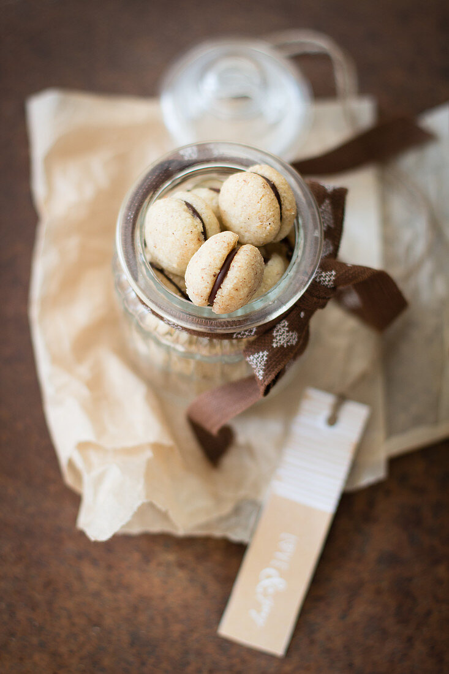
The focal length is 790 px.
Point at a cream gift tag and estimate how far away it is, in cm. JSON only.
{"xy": [293, 524], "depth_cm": 38.2}
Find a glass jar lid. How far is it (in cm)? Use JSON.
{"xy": [237, 97], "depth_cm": 42.9}
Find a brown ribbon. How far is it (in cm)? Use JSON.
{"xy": [322, 287], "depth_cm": 32.8}
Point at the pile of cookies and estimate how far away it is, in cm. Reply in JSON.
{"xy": [223, 238], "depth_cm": 29.3}
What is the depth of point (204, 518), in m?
0.39
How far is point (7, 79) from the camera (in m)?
0.44
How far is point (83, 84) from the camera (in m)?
0.45
